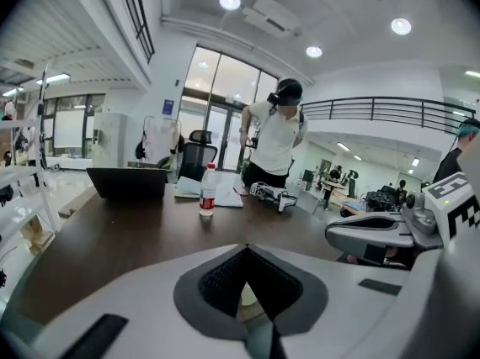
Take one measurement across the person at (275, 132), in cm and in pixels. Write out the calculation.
Actual span ≈ 55.9 cm
Endpoints: (240, 135), (306, 131)
Span in the image = sqrt((306 - 240)^2 + (135 - 131)^2) = 66 px
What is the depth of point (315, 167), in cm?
550.2
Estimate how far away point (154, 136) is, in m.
2.78
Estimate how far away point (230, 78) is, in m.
3.61
